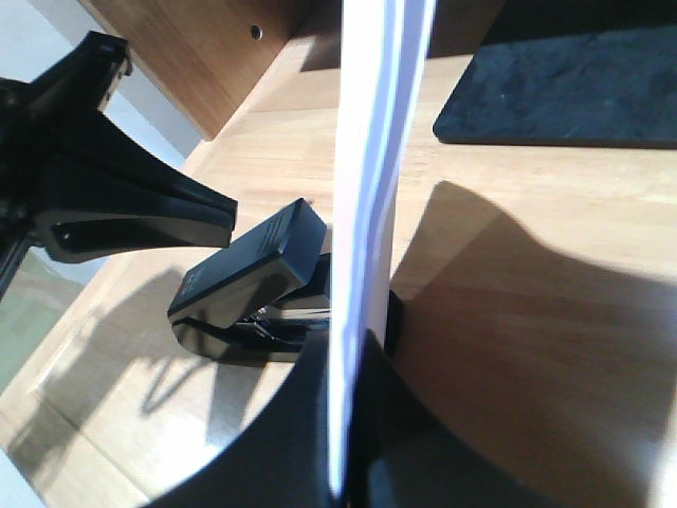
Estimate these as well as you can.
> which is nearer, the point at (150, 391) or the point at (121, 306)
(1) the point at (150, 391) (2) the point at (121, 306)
(1) the point at (150, 391)
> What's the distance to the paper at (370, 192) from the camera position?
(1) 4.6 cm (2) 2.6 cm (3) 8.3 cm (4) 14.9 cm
(3) 8.3 cm
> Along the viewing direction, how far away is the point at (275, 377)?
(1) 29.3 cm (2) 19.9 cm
(1) 29.3 cm
